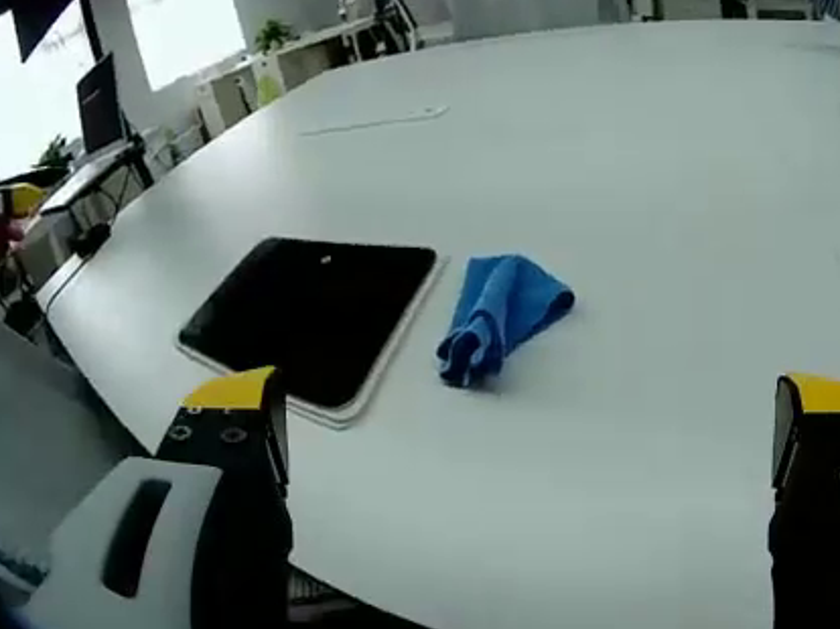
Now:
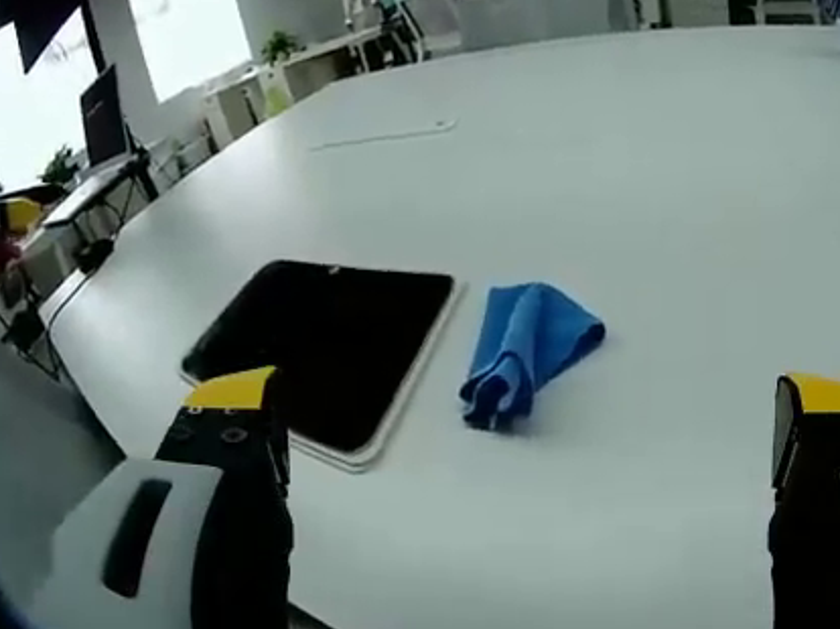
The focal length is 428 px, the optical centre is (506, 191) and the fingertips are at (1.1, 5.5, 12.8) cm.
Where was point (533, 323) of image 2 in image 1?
[506, 290]
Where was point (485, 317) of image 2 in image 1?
[464, 285]
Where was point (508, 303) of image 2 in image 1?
[484, 271]
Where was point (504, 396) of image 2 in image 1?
[475, 351]
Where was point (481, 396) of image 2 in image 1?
[456, 354]
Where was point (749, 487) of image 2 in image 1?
[724, 462]
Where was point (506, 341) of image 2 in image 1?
[480, 303]
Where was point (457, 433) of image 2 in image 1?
[434, 390]
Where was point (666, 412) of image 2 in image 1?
[633, 377]
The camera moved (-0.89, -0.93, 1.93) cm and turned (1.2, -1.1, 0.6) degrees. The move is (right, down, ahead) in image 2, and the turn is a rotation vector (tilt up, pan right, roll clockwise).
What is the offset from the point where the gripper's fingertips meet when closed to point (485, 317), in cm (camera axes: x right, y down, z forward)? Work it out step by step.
Same point in image 1: (464, 285)
Lens distortion: too large to triangulate
Depth by eye ≈ 26.5 cm
Right of the camera ≈ -1.3 cm
Down from the camera ≈ 8.1 cm
From the fingertips = (right, down, depth) - fingertips = (-1.3, 8.1, 26.5) - (1.1, 5.5, 12.8) = (-2.4, 2.6, 13.7) cm
Between the fingers? no
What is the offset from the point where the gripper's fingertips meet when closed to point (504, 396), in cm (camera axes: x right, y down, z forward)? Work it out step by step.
Same point in image 1: (475, 351)
Lens distortion: too large to triangulate
Depth by eye ≈ 19.8 cm
Right of the camera ≈ -0.1 cm
Down from the camera ≈ 10.4 cm
From the fingertips = (right, down, depth) - fingertips = (-0.1, 10.4, 19.8) - (1.1, 5.5, 12.8) = (-1.2, 4.9, 7.0) cm
Between the fingers? no
